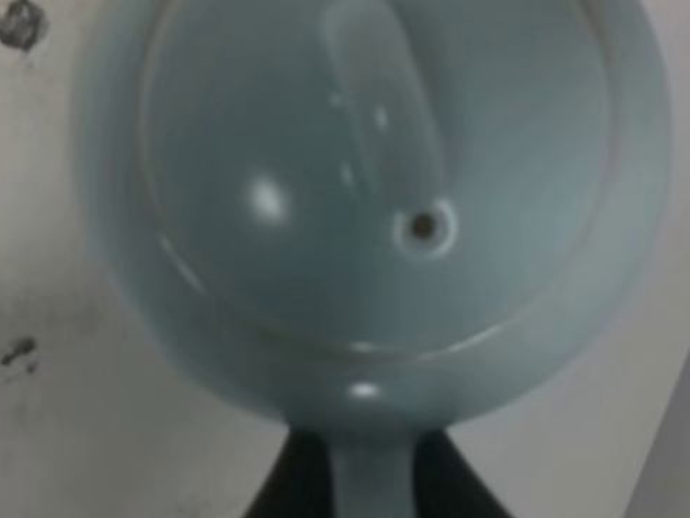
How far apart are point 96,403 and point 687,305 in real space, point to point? approx. 28.6 centimetres
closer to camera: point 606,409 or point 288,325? point 288,325
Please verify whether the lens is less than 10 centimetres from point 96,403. no
